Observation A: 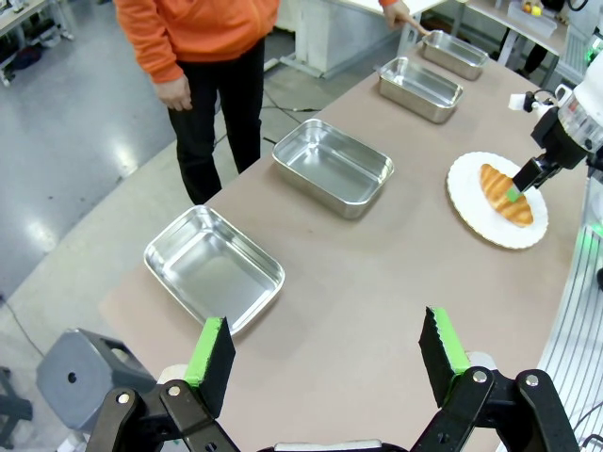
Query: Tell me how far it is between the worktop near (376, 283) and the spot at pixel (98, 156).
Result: ~2034 mm
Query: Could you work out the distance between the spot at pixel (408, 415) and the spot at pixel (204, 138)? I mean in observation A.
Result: ~1035 mm
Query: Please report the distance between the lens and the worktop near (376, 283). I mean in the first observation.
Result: ~492 mm
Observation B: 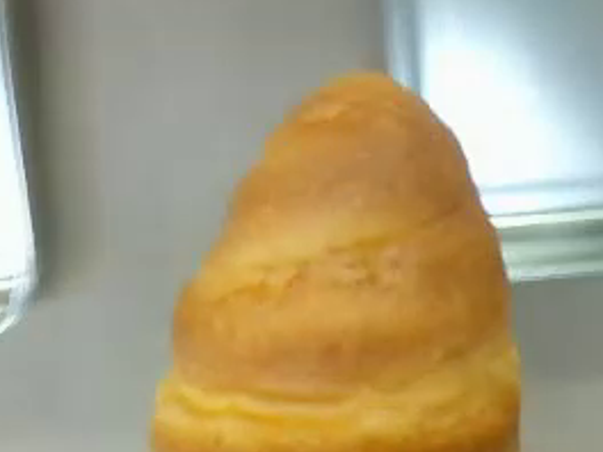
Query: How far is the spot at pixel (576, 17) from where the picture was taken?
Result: ~321 mm
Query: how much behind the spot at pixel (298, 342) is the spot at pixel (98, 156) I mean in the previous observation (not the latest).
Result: ~1419 mm
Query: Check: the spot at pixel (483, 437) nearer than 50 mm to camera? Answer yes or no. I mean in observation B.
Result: no
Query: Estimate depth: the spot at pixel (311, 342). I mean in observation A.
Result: ~446 mm
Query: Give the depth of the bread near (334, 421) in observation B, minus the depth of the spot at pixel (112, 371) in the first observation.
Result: -695 mm
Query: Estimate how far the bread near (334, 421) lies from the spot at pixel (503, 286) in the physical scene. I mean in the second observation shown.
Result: ~32 mm
